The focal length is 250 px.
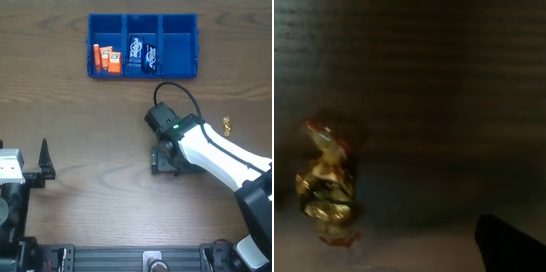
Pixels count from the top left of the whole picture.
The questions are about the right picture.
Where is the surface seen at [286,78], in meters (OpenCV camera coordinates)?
(-0.041, -0.019, 0.077)

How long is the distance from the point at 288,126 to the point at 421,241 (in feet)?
0.258

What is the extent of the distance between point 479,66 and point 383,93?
0.034m

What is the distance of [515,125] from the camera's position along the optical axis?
0.099 metres

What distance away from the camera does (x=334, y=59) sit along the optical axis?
0.255 ft

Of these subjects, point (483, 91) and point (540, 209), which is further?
point (540, 209)

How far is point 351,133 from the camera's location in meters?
0.089

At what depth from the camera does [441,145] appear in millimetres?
97

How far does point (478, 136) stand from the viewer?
0.322ft

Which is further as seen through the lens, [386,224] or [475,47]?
[386,224]

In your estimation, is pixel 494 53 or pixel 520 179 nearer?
pixel 494 53

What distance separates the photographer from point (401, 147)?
9.5 cm

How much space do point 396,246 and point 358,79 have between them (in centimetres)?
7.9

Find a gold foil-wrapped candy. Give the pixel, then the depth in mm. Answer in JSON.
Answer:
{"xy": [327, 191], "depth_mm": 82}

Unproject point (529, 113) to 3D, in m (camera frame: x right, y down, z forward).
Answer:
(0.043, -0.008, 0.098)

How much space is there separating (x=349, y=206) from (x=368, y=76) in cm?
4.6

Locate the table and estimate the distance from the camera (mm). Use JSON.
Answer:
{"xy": [498, 90], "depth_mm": 92}

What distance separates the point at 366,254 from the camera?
0.114 metres

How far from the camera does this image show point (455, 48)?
84mm
